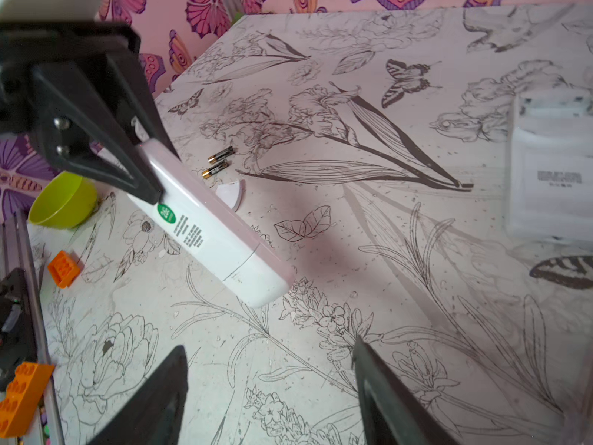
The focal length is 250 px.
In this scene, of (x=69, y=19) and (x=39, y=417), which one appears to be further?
(x=39, y=417)

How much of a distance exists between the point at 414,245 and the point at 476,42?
0.282 m

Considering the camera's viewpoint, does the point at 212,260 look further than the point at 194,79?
No

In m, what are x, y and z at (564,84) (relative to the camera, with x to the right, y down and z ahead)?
(0.263, -0.128, 0.276)

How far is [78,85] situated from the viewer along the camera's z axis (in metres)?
0.117

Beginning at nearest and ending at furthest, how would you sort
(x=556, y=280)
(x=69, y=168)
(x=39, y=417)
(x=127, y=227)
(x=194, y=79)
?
(x=69, y=168)
(x=556, y=280)
(x=39, y=417)
(x=127, y=227)
(x=194, y=79)

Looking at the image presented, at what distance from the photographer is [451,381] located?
0.613 feet

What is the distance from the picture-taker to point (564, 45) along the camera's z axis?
0.983 ft

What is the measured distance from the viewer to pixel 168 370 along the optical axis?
0.075 meters

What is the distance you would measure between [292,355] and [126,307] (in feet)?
0.719

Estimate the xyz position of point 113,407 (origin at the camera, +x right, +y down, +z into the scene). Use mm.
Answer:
(-185, 175, 238)

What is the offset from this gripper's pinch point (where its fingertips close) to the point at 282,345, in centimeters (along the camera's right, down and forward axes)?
(-0.3, 5.4, 13.1)

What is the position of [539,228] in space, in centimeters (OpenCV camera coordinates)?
(17.7, 0.4, 20.6)

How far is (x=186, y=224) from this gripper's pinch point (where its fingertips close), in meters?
0.099

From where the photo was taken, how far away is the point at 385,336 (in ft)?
0.688

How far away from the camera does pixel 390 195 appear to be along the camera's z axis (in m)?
0.268

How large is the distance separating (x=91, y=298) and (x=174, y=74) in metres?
0.579

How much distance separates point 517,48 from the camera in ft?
1.036

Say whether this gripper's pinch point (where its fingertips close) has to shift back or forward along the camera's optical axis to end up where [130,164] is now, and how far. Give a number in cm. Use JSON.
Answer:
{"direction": "forward", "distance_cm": 3.9}

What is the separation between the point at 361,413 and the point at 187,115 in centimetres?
52.7

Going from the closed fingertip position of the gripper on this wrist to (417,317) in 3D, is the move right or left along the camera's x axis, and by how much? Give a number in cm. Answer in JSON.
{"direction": "right", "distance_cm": 10.5}

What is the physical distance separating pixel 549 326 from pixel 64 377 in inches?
18.12

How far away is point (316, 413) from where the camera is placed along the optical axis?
19.6 centimetres

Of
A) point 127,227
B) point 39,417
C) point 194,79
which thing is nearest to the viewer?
point 39,417

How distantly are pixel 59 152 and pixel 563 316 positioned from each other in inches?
13.36

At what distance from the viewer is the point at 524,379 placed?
17.9 cm

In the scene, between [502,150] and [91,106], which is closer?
[91,106]
